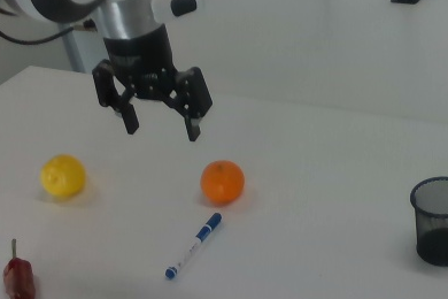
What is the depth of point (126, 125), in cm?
93.7
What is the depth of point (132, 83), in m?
0.87
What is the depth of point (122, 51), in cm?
82.1
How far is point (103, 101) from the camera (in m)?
0.92
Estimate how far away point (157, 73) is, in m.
0.86
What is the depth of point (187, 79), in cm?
85.2
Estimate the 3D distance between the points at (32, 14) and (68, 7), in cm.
4.0
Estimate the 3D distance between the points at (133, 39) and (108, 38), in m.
0.03
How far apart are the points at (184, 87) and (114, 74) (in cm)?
10.2
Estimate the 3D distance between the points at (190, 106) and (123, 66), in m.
0.10
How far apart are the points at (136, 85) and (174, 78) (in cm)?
5.1
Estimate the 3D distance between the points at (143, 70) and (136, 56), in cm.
2.0
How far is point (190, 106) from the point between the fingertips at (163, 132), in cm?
7.1
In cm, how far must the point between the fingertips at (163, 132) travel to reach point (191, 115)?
7.2
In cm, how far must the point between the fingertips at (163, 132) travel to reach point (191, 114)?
7.3
